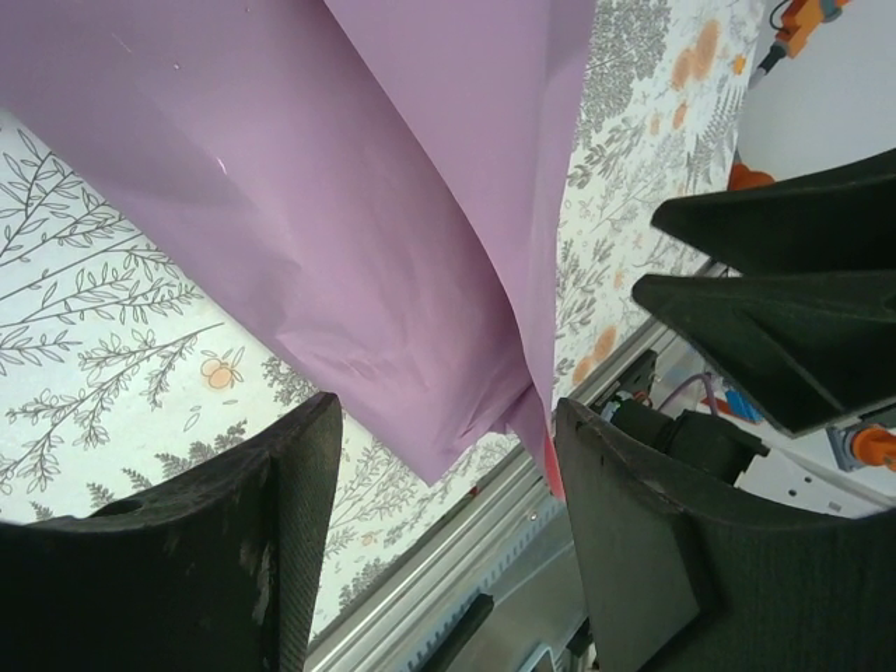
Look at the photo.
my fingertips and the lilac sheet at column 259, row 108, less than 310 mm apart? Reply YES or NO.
YES

